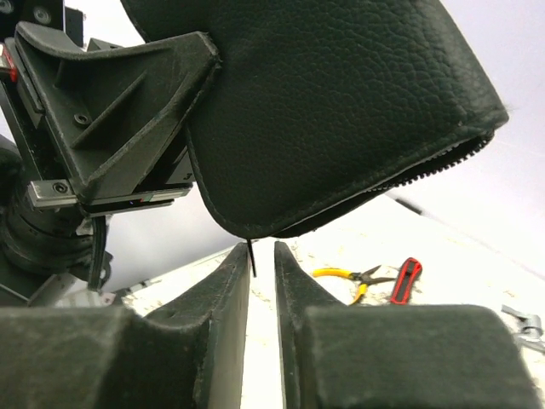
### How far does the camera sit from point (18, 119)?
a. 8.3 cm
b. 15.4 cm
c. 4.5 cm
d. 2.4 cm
b. 15.4 cm

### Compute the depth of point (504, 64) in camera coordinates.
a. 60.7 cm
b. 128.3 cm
a. 60.7 cm

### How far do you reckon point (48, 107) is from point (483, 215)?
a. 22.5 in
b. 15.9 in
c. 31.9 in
c. 31.9 in

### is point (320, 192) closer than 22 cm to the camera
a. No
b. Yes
b. Yes

